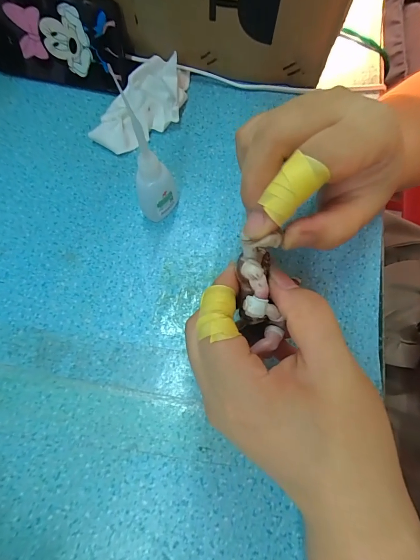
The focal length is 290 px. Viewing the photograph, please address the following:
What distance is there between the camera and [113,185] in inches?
10.46

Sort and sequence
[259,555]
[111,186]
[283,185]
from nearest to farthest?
1. [283,185]
2. [259,555]
3. [111,186]

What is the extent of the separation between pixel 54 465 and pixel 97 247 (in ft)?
0.525

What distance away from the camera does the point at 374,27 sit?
0.463m

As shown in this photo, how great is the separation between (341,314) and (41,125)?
13.19 inches

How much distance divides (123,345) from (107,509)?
102 mm

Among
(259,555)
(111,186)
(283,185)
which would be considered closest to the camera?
(283,185)

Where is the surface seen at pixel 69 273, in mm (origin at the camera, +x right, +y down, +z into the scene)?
(-117, -6, 240)

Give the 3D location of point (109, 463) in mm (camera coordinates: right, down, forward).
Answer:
(-68, 123, 201)

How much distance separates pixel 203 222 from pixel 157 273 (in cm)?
6.0

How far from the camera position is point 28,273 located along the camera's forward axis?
9.45 inches

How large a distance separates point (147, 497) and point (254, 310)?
15.1cm

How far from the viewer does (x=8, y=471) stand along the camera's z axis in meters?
0.199

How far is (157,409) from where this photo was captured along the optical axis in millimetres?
211

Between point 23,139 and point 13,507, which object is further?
point 23,139

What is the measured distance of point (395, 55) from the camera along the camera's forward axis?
2.010ft

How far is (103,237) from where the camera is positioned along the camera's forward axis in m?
0.250

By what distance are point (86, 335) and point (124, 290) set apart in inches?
1.74

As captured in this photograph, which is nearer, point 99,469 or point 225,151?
point 99,469

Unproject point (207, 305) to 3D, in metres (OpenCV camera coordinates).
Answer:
(-0.001, 0.011, 0.141)

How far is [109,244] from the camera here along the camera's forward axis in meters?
0.248

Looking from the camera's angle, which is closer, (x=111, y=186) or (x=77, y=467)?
(x=77, y=467)

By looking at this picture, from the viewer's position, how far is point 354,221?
14.6cm
